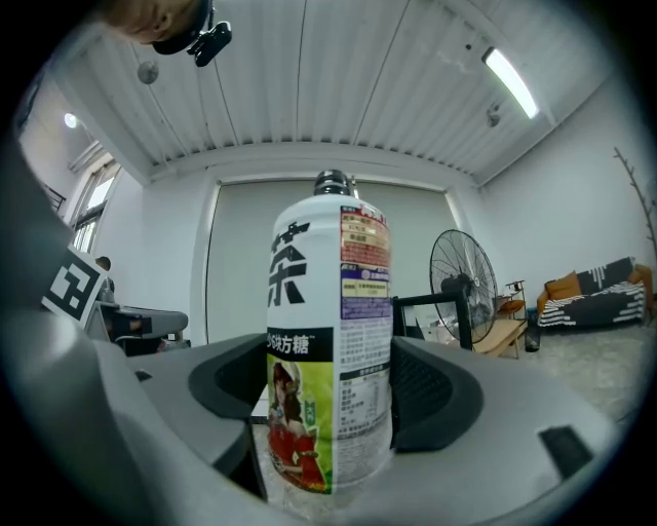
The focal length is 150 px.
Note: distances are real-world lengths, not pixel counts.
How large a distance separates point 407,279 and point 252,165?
2.385 m

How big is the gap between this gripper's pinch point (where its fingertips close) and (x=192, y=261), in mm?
1731

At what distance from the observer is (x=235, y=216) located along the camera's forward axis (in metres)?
1.648

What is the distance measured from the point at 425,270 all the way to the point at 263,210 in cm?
216.9

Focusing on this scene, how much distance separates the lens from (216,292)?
1412 mm

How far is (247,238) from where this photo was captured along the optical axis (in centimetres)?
160.3

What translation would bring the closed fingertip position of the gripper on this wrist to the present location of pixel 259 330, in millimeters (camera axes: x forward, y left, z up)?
(1282, 672, -657)

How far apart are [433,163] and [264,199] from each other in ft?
8.857

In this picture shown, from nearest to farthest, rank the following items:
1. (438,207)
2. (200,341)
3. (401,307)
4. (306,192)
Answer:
(401,307)
(200,341)
(306,192)
(438,207)

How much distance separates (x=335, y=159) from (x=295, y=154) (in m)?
0.508

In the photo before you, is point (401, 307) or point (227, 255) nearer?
point (401, 307)

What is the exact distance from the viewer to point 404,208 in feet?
6.630

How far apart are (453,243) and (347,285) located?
1237 millimetres

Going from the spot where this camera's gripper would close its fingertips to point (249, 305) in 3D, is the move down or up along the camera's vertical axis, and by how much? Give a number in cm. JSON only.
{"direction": "down", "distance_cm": 41.9}

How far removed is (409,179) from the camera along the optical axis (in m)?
2.022

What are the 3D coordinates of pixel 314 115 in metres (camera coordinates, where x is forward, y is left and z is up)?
(1.352, 0.142, 1.592)

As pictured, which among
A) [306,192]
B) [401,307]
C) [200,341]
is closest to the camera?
[401,307]

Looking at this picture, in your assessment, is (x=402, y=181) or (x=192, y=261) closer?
(x=192, y=261)

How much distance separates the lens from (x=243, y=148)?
5.147ft

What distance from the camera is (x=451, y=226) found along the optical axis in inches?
82.88

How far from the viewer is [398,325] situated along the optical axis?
31.04 inches

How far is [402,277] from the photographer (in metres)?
1.746

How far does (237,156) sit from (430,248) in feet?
9.225

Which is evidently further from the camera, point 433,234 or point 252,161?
point 433,234

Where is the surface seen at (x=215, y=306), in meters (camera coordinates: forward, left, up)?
(1.374, 1.174, -0.499)

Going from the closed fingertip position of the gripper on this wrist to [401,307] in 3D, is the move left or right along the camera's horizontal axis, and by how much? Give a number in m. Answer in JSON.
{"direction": "right", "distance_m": 0.421}

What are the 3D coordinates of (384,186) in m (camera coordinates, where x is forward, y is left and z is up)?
(2.067, -0.832, 1.060)
